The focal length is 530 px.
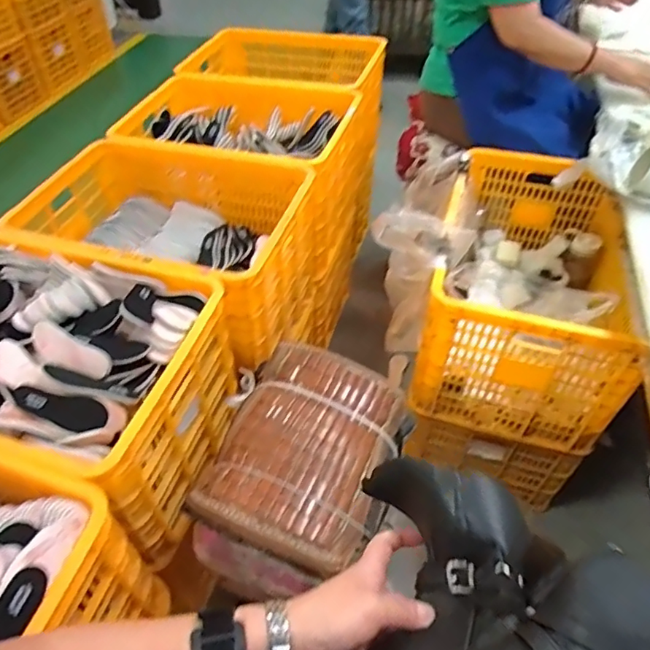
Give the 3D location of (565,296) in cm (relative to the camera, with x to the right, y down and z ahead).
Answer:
(56.7, -6.8, 129.8)

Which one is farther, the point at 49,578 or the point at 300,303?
the point at 300,303

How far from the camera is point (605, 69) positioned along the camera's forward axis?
53.06 inches

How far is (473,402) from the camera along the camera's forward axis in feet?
4.03

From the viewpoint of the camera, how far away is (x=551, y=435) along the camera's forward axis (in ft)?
3.99

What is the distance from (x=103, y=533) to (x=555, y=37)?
4.547 feet

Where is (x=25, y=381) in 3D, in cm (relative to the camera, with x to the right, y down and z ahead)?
(-47.9, 9.0, 80.6)

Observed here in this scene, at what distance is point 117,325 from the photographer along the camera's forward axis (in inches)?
35.50

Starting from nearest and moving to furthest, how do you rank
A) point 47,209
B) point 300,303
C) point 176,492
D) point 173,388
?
point 173,388 → point 176,492 → point 47,209 → point 300,303

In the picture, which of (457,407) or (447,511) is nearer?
(447,511)

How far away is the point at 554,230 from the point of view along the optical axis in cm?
150.9

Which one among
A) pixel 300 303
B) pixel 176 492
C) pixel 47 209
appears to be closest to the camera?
pixel 176 492

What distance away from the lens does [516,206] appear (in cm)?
150.7

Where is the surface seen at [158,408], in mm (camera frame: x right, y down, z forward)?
(-262, 131, 806)

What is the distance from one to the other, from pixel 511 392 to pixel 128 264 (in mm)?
868

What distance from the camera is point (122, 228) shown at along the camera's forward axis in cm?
131.9

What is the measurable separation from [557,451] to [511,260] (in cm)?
51.5

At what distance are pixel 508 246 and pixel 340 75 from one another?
1.16 metres

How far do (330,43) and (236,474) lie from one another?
185.7cm

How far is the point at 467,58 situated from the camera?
4.557 ft

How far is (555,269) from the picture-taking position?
1491 mm

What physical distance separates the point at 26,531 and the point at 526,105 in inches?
58.77

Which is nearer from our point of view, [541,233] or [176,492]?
[176,492]
